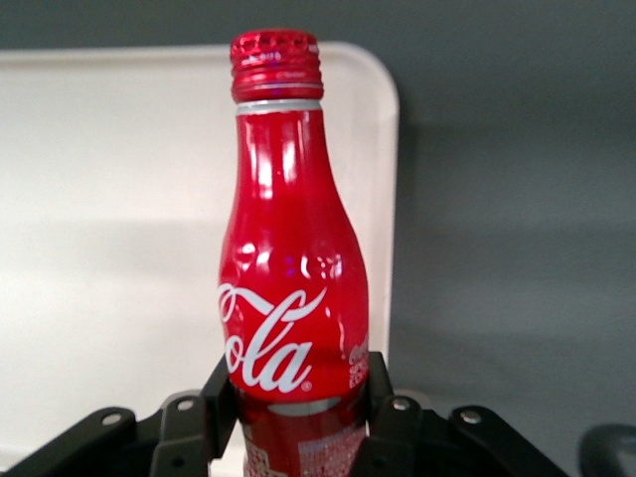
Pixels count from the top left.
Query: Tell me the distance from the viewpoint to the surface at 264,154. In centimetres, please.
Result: 10.2 cm
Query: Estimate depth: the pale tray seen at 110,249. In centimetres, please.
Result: 24.7 cm
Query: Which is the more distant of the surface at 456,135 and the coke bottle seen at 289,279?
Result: The surface at 456,135
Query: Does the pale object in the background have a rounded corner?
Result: Yes, it does.
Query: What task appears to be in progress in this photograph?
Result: A gripper appears to be grasping or holding a bottle.
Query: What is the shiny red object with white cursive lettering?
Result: It is a Coca-Cola bottle.
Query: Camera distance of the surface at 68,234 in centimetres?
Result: 24.9 cm
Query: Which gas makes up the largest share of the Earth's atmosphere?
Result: Nitrogen.
